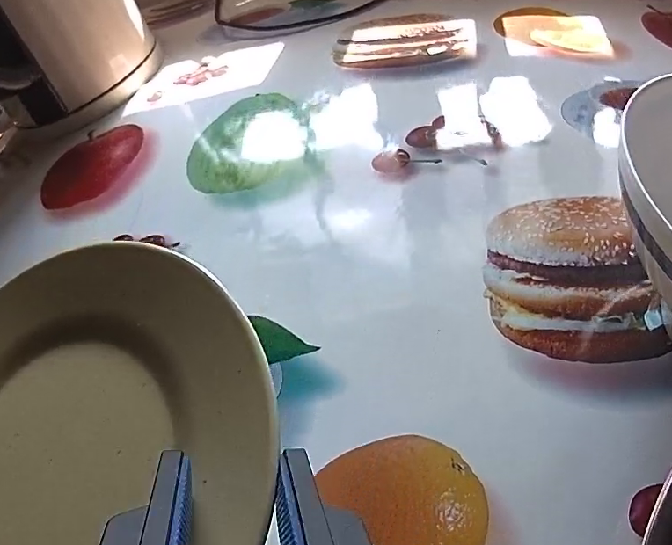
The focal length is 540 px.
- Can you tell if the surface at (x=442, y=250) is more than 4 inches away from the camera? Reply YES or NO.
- YES.
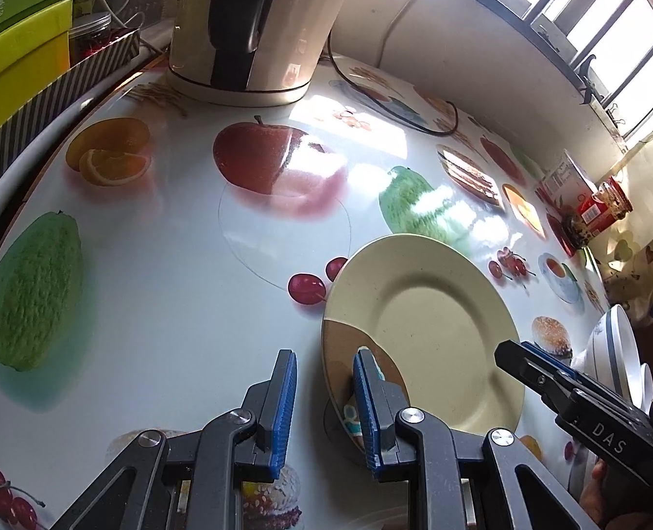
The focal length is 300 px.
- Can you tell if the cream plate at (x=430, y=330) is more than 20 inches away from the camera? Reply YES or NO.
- NO.
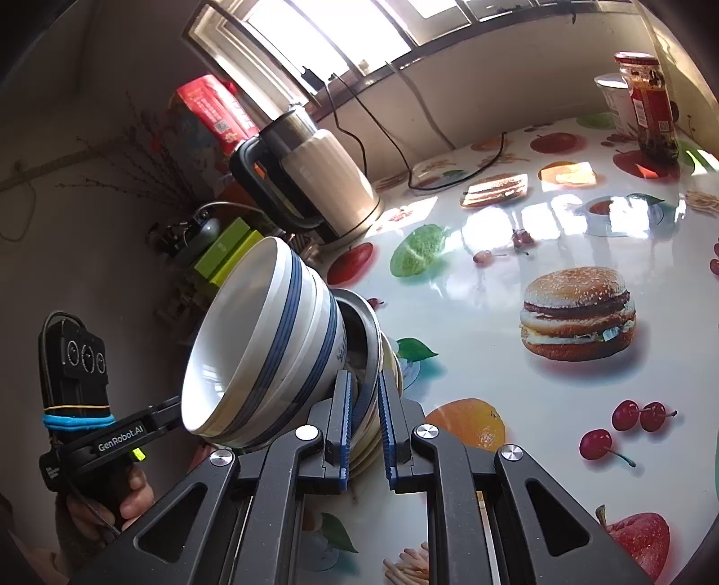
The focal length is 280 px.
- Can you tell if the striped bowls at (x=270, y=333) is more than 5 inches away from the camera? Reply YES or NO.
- NO.
